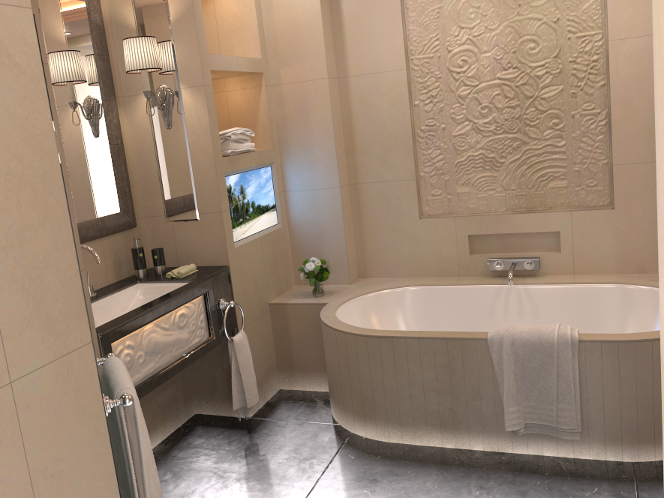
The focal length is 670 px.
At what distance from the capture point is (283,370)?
394 centimetres

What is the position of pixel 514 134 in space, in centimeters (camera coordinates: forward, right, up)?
(372, 102, 64)

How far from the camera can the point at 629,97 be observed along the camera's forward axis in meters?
3.45

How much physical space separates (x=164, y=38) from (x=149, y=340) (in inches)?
60.3

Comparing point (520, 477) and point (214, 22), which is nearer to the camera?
point (520, 477)

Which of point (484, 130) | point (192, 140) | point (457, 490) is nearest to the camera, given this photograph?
point (457, 490)

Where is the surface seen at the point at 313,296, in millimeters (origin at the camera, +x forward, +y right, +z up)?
(3880, -105, -277)

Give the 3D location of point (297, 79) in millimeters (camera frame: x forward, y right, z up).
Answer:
(3911, -204, 1004)

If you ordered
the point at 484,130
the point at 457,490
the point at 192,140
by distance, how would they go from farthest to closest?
the point at 484,130 > the point at 192,140 > the point at 457,490

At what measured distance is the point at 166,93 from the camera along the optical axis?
11.0ft

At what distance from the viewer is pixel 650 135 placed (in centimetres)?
346

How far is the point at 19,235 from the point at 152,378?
1.72 metres

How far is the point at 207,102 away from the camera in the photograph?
331cm

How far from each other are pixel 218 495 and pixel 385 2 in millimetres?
2747

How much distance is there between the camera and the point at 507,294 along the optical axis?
373 centimetres

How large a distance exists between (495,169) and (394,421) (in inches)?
61.1

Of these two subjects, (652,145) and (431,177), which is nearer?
(652,145)

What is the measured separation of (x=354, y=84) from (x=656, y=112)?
10.6 ft

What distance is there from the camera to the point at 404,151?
155 inches

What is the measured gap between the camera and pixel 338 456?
3112 mm

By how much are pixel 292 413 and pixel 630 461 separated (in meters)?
1.67

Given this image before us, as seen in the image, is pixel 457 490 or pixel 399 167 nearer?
pixel 457 490

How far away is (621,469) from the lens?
2.77 m
